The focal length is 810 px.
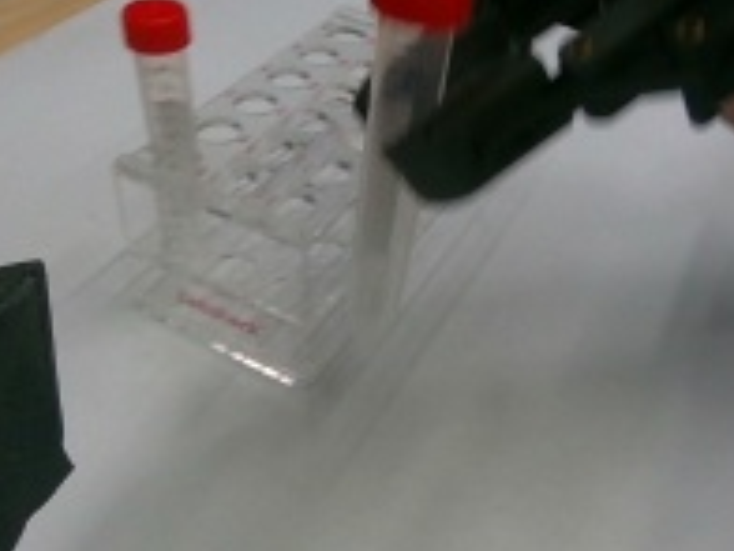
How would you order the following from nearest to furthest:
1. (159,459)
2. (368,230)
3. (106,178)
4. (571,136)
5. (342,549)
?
(368,230) < (342,549) < (159,459) < (106,178) < (571,136)

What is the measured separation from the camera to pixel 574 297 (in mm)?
351

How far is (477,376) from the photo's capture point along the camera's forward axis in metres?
0.32

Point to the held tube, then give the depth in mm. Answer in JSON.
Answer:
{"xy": [410, 99], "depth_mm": 176}

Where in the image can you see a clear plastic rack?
[267, 219]

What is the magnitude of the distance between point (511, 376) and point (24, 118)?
0.29 m

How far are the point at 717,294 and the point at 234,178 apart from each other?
218 millimetres

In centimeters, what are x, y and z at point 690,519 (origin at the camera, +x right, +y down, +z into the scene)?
(10.9, 8.2, 27.4)

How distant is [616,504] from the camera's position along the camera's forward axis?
27.6 centimetres

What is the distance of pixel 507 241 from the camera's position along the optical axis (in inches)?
14.85

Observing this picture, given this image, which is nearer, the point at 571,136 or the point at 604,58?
the point at 604,58

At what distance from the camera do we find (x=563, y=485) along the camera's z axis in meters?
0.28

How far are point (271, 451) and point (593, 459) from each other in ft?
0.37

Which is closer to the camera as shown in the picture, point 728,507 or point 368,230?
point 368,230

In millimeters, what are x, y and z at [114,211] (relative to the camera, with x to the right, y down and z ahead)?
(-116, -29, 374)

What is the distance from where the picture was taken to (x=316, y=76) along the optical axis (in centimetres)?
33.8

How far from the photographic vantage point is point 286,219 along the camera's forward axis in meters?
0.27

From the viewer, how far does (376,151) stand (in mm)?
189

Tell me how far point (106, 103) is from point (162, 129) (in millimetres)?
189
